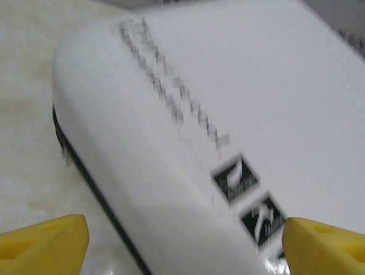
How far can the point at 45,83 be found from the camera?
364mm

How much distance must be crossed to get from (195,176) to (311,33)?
8.38 inches

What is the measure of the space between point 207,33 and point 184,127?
0.302 ft

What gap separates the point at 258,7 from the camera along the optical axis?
241 millimetres

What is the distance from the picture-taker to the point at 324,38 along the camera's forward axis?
25.2cm

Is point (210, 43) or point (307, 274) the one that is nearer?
point (307, 274)

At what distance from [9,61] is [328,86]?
42.2cm

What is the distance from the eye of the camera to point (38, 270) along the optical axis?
0.064 m

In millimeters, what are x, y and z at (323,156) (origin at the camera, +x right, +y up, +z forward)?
(100, -13, 170)

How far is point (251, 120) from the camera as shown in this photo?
0.544 feet

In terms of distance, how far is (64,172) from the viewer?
31.6 centimetres

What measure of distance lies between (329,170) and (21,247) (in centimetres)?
17.7

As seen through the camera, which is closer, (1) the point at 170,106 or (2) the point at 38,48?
(1) the point at 170,106

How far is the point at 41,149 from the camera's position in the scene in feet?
1.051

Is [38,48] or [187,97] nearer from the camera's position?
[187,97]

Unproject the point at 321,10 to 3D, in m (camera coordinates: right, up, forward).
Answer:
(0.286, 0.259, 0.492)

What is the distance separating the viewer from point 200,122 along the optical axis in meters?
0.153

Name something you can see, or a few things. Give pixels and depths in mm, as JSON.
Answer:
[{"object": "luggage", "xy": [237, 81], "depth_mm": 180}]
